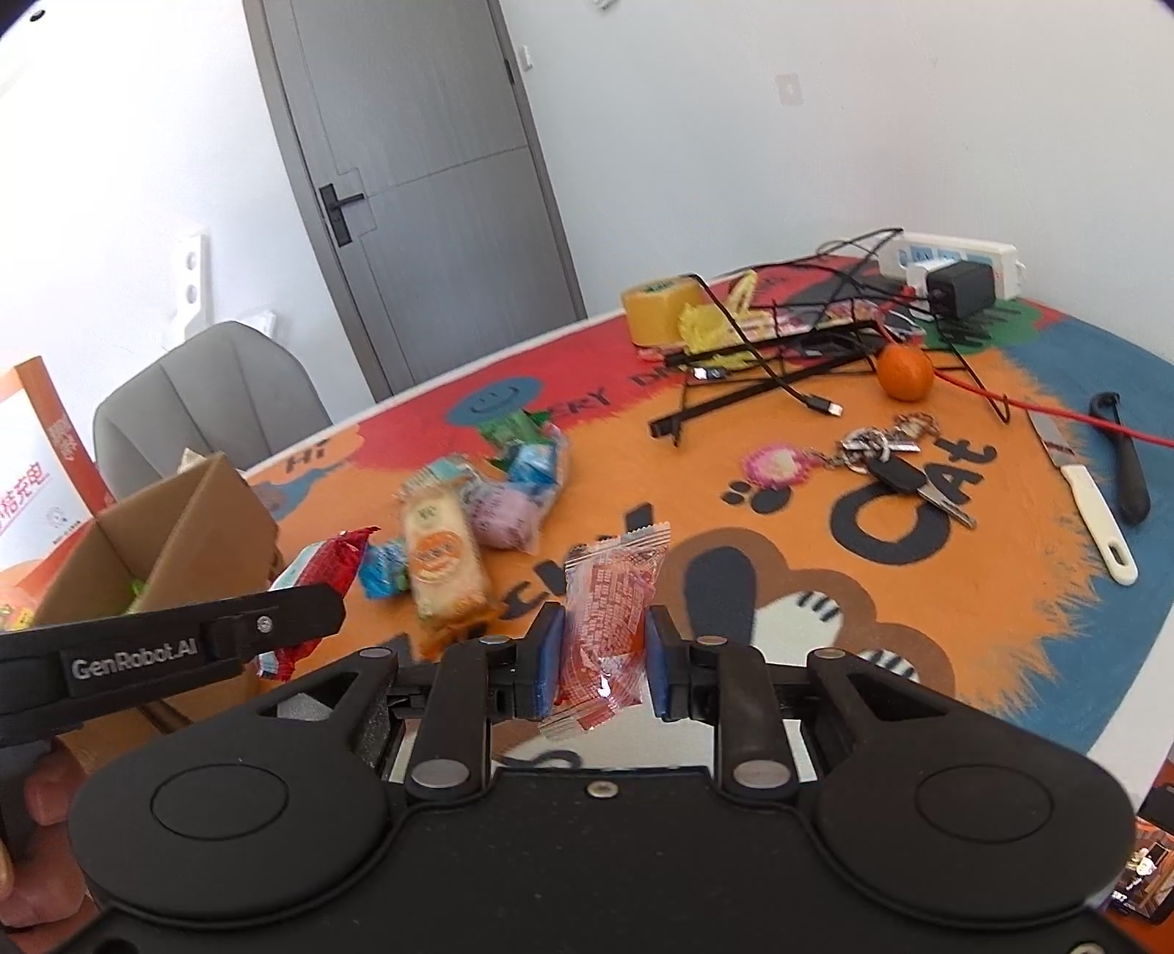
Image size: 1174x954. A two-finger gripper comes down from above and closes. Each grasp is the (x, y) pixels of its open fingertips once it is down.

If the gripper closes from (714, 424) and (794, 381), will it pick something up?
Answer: Yes

